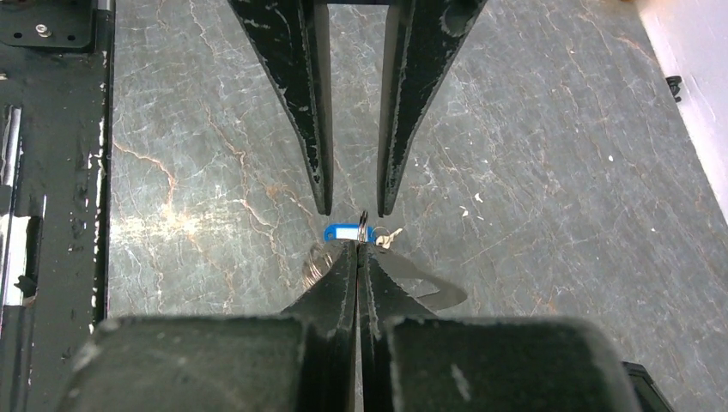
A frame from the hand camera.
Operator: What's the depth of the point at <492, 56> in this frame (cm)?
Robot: It's roughly 46.3cm from the lens.
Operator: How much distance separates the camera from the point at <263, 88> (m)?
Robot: Looks like 0.377m.
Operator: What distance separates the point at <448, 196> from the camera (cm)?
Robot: That's 39.0cm.
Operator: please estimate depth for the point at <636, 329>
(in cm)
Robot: Roughly 39.6cm.
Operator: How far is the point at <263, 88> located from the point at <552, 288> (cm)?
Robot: About 36.4cm.
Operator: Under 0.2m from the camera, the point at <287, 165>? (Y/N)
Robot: N
